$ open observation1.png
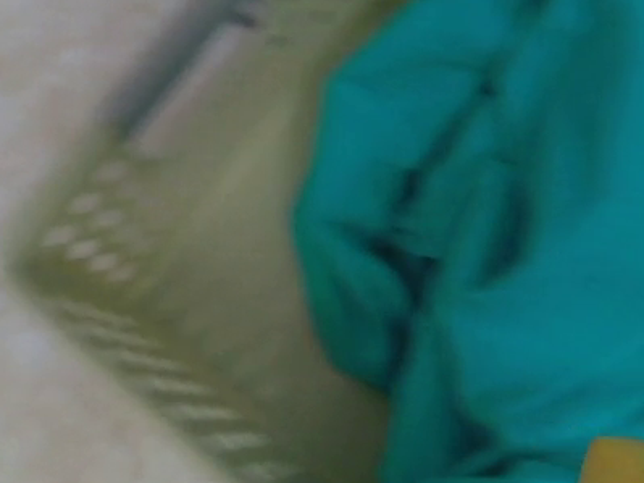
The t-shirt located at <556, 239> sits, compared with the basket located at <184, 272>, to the right in the photo.
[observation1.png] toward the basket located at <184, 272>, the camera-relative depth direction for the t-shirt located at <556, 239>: farther
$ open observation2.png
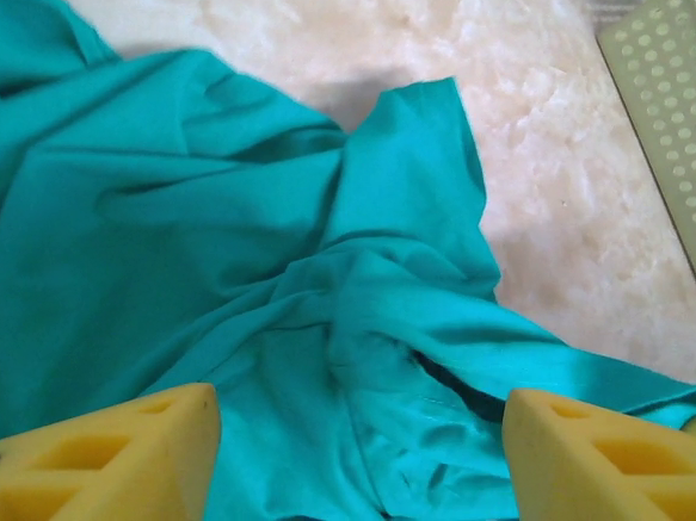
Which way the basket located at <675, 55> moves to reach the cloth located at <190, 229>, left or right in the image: left.
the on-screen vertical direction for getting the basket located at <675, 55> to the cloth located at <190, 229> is down
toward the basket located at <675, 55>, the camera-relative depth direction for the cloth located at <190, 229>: farther
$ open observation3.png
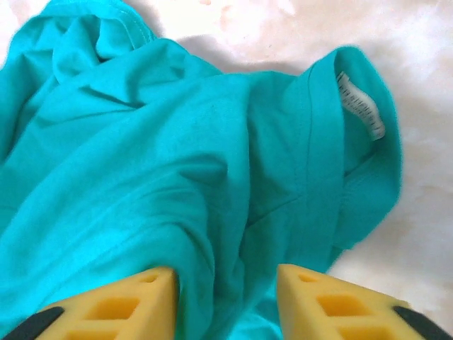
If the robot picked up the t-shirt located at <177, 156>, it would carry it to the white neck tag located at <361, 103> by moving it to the right in the frame.
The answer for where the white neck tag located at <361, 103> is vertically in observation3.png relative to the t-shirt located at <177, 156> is up.
